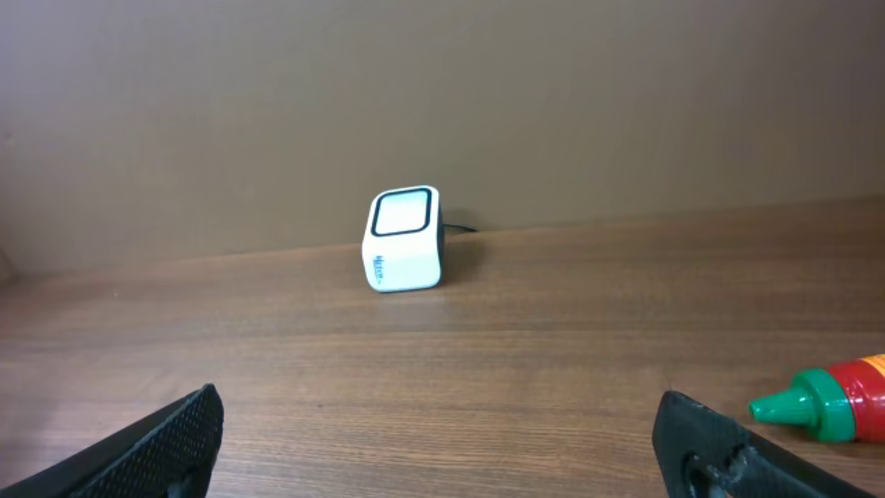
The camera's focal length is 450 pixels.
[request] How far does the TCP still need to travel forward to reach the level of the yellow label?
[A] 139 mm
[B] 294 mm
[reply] [A]
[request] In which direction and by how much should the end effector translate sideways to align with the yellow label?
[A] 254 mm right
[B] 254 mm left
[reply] [A]
